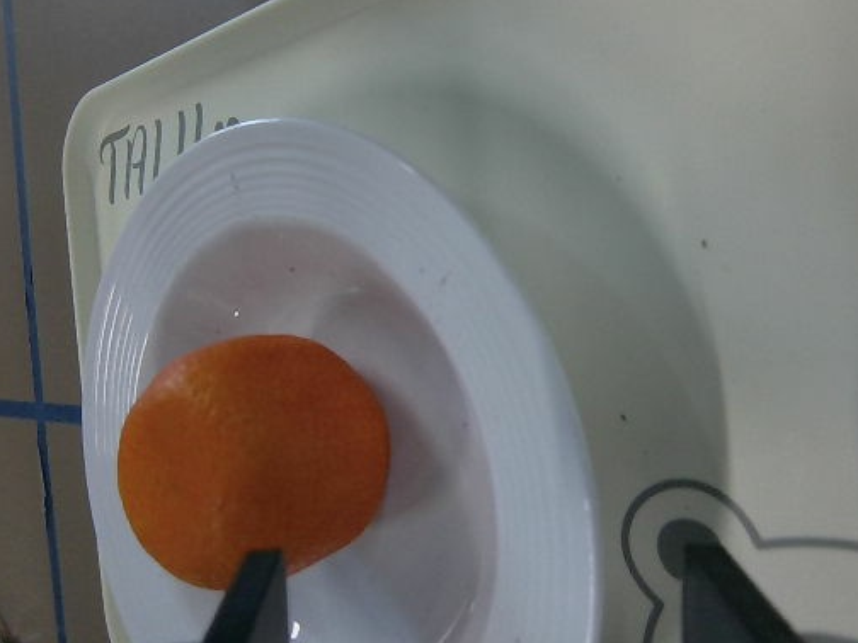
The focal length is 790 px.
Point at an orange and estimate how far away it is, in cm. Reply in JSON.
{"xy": [254, 444], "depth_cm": 21.5}
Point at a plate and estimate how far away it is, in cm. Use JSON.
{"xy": [288, 225], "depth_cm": 23.6}
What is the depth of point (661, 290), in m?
0.202
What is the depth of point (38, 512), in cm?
43.5
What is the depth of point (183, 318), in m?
0.279
